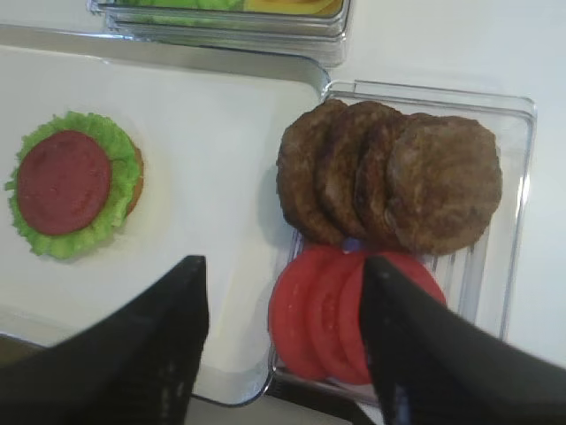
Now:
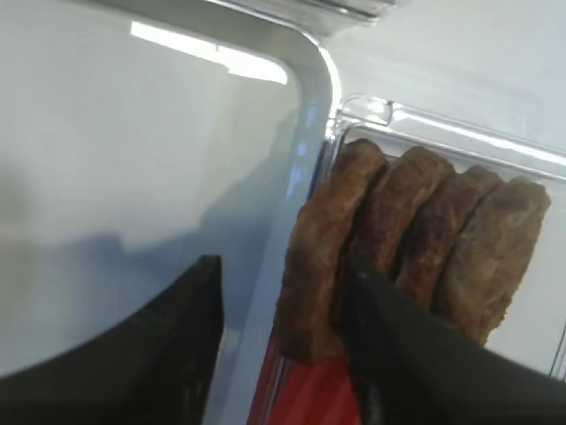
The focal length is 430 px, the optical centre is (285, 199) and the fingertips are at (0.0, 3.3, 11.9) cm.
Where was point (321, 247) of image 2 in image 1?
[294, 141]
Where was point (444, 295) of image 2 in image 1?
[386, 179]
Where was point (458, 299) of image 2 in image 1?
[393, 178]
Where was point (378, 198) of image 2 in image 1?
[336, 121]
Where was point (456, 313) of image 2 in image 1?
[394, 189]
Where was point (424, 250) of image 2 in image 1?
[367, 149]
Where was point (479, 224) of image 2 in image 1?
[406, 133]
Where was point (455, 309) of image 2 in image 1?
[393, 186]
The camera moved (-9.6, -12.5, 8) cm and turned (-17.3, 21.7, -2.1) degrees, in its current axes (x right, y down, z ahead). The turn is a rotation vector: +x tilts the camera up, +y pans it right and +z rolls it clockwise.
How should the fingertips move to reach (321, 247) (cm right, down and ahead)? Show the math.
In image 1: (294, 141)
Lens distortion: small
Corrected for the turn = (294, 141) rotated by (17.3, -21.7, 2.1) degrees = (121, -15)
Shift in y = -15 - 247 = -262 px
Pixels from centre = -15 - 199 = -214 px
Depth = (focal length * move down - pixels from centre * move ahead) / shift = (430 * (-12.5) - (-214) * 8) / (-262) = (-5375 - (-1712)) / (-262) = -3663 / (-262) = 14.0 cm
Right of the camera = (x - centre x) * depth / focal length = (321 - 285) * 14.0 / 430 = 1.2 cm
Down from the camera = (y - centre y) * depth / focal length = (247 - 199) * 14.0 / 430 = 1.6 cm
From the fingertips = (right, down, depth) - fingertips = (1.2, 1.6, 14.0) - (0.0, 3.3, 11.9) = (1.2, -1.7, 2.1) cm
Between the fingers? no
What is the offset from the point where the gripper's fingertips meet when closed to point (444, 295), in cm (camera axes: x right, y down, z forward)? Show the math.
In image 1: (386, 179)
Lens distortion: small
Corrected for the turn = (386, 179) rotated by (17.3, -21.7, 2.1) degrees = (224, 44)
Shift in y = 44 - 295 = -251 px
Pixels from centre = 44 - 199 = -155 px
Depth = (focal length * move down - pixels from centre * move ahead) / shift = (430 * (-12.5) - (-155) * 8) / (-251) = (-5375 - (-1240)) / (-251) = -4135 / (-251) = 16.5 cm
Right of the camera = (x - centre x) * depth / focal length = (444 - 285) * 16.5 / 430 = 6.1 cm
Down from the camera = (y - centre y) * depth / focal length = (295 - 199) * 16.5 / 430 = 3.7 cm
From the fingertips = (right, down, depth) - fingertips = (6.1, 3.7, 16.5) - (0.0, 3.3, 11.9) = (6.1, 0.4, 4.6) cm
Between the fingers? no
